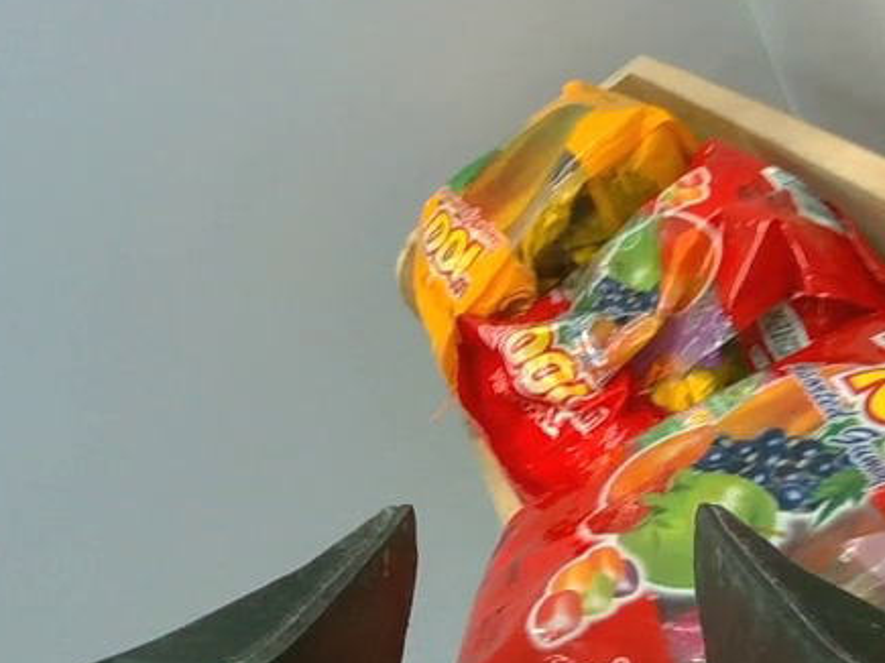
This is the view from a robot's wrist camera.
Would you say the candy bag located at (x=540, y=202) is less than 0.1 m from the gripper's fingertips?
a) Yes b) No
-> b) No
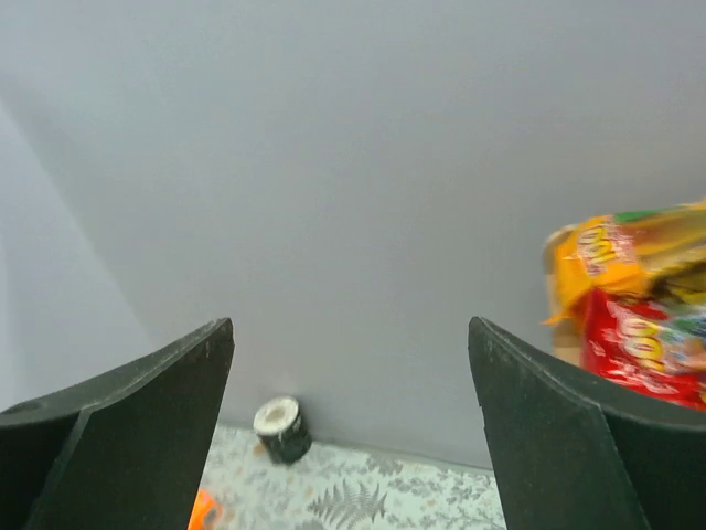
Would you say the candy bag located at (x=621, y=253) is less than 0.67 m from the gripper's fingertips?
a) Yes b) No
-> a) Yes
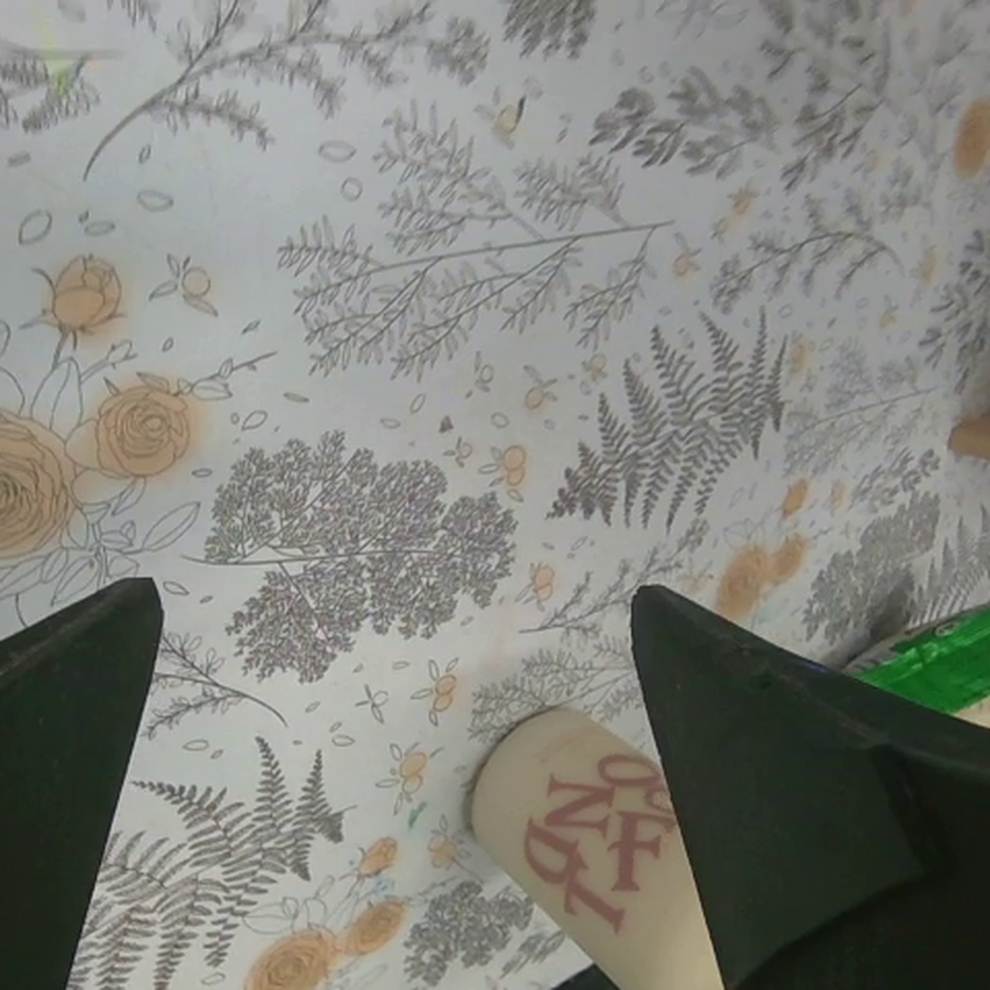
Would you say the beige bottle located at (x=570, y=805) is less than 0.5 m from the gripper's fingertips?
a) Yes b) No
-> a) Yes
